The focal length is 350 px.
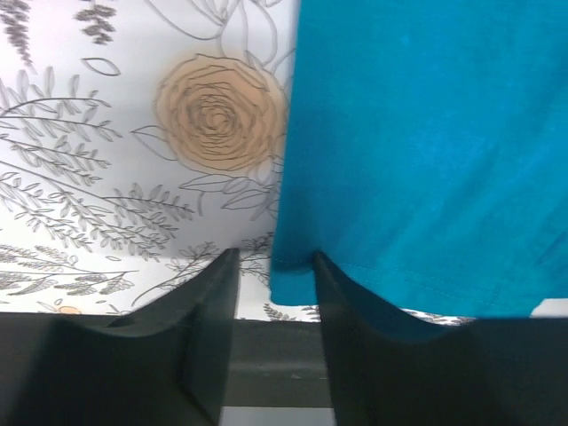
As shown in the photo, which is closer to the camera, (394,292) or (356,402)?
(356,402)

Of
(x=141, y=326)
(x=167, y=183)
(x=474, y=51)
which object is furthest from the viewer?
(x=167, y=183)

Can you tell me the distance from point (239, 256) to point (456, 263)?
0.314 feet

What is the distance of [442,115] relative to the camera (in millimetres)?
108

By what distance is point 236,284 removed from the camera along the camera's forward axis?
141 mm

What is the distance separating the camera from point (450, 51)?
9.5 cm

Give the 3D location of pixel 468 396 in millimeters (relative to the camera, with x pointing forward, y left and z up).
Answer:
(34, -19, -18)

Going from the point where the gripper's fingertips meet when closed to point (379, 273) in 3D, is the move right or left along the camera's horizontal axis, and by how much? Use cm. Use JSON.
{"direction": "right", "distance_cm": 4.7}

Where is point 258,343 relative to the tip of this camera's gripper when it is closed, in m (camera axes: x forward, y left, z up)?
(0.053, 0.009, -0.056)

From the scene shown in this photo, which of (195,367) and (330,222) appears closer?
(195,367)

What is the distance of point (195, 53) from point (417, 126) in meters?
0.071

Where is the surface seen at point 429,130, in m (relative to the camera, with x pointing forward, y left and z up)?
(0.111, -0.049, 0.028)

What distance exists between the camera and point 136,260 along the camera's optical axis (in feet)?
0.501

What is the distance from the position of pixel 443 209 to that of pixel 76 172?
13.4cm

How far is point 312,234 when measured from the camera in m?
0.140

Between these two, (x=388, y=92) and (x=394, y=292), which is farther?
(x=394, y=292)

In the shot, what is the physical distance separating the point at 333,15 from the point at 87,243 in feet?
0.415

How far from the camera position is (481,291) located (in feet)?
0.531

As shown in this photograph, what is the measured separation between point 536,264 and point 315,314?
0.104m

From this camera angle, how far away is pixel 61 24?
0.295 ft

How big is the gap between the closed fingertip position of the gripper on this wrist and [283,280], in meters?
0.015

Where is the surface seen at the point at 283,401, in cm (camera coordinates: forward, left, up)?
(26.1, -0.5, -14.0)

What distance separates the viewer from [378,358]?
0.052m

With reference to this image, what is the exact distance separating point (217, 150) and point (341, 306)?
6.4cm

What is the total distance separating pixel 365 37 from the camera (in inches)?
3.65

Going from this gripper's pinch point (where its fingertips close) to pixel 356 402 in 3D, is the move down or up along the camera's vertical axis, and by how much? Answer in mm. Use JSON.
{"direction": "down", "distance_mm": 19}

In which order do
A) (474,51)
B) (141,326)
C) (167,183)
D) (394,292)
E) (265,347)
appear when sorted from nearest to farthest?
1. (141,326)
2. (474,51)
3. (167,183)
4. (394,292)
5. (265,347)
